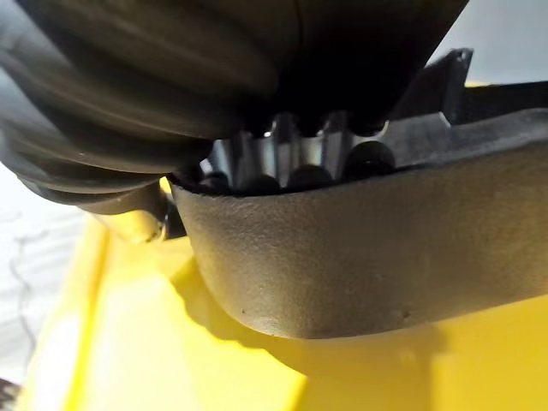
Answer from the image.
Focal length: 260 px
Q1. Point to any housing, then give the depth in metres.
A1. (360, 248), 0.055 metres

